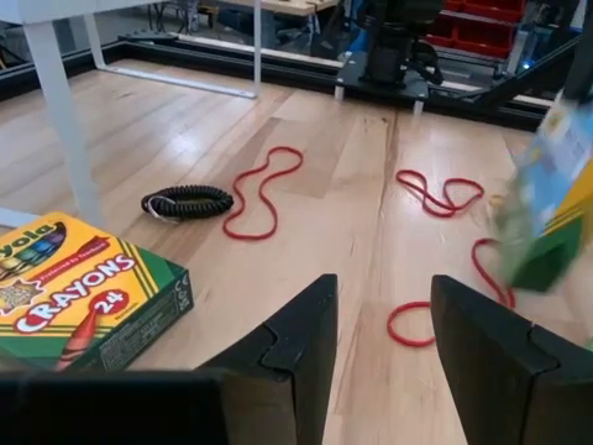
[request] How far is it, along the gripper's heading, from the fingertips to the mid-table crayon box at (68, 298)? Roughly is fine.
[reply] 0.06 m
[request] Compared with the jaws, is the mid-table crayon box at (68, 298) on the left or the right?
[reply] Left
